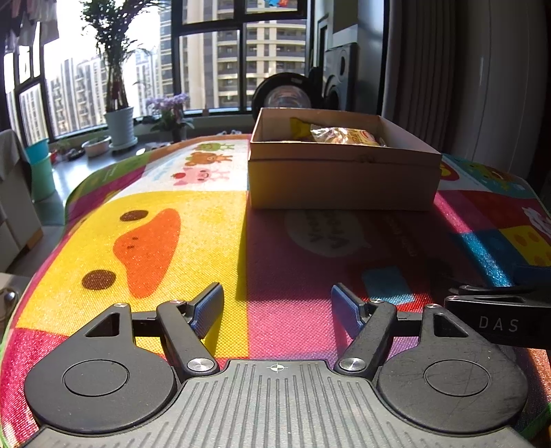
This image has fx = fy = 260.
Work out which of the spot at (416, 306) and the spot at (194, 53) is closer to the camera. The spot at (416, 306).
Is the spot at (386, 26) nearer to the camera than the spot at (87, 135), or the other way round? The spot at (386, 26).
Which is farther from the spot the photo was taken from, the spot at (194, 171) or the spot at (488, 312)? The spot at (194, 171).
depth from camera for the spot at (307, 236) About 8.2 in.
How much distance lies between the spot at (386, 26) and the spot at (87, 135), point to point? About 122.4 in.
